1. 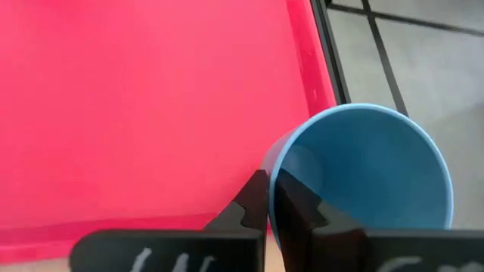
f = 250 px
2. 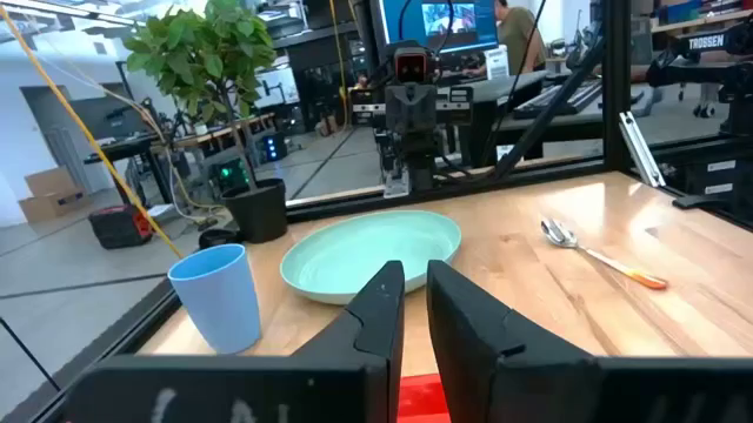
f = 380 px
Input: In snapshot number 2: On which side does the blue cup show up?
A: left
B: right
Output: A
